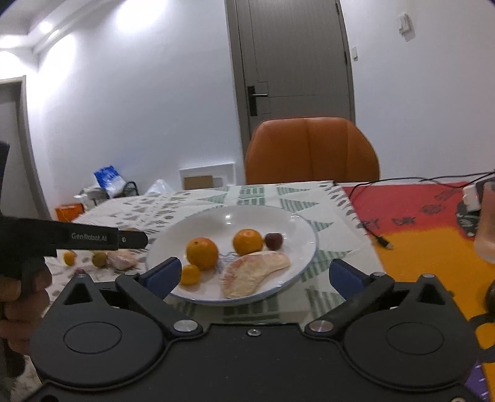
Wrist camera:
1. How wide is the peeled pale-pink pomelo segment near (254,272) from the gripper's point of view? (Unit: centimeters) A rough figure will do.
about 4 cm
